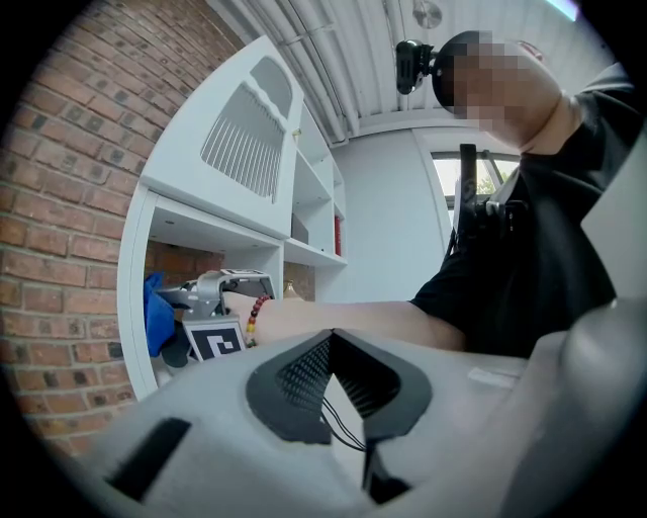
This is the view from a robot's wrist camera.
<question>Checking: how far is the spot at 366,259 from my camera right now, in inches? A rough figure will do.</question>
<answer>51in</answer>
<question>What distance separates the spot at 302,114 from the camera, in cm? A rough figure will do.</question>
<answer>55cm</answer>
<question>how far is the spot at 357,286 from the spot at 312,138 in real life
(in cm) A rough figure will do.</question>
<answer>113cm</answer>
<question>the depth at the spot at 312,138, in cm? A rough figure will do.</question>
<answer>70cm</answer>
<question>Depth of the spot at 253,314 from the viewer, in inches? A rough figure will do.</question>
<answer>6in</answer>
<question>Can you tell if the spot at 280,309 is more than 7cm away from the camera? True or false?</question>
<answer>true</answer>
